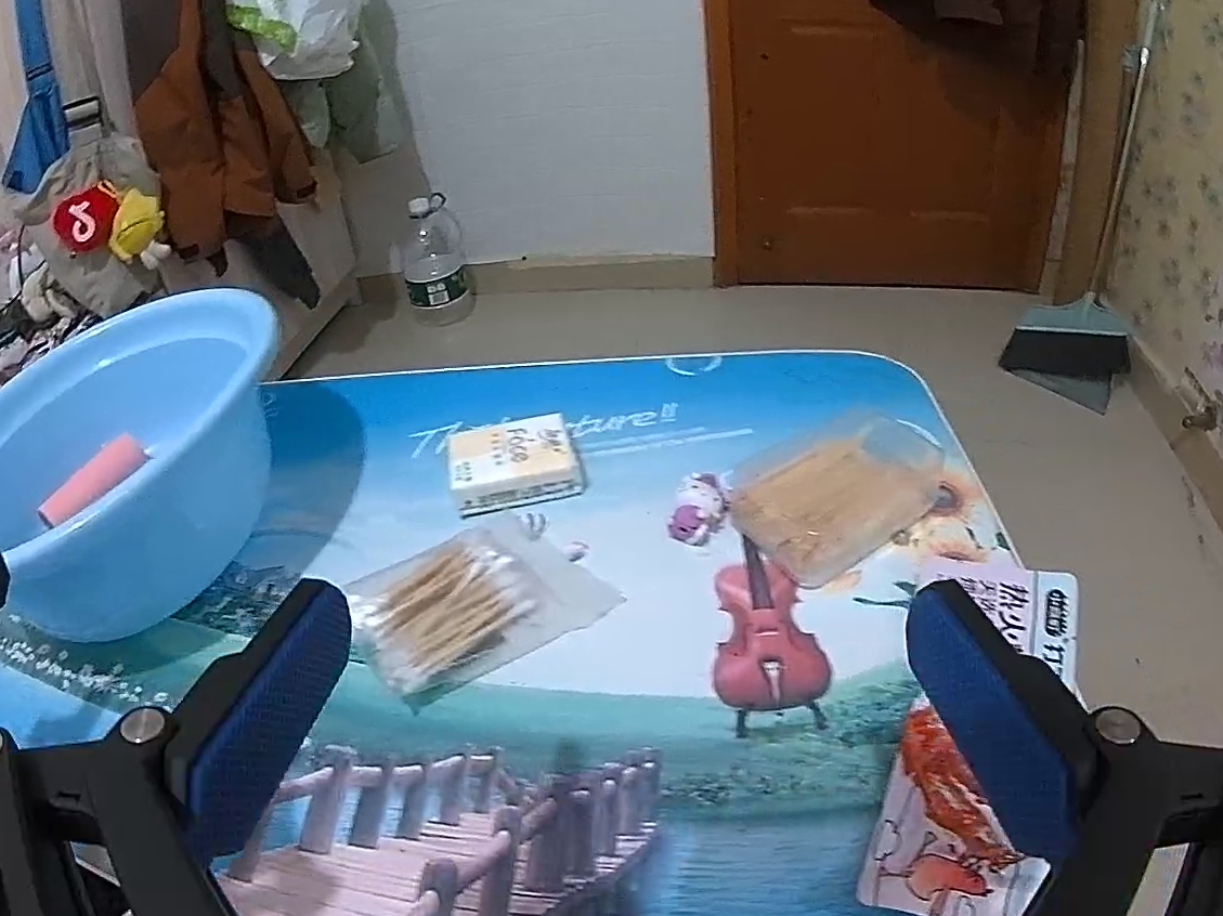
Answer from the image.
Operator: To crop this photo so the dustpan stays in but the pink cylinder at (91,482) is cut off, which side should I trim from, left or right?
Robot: Left.
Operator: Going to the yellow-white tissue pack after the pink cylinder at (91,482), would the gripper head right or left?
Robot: Right.
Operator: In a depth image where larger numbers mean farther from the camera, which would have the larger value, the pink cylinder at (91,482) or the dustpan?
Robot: The dustpan.
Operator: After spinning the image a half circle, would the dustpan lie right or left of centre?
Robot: Left.
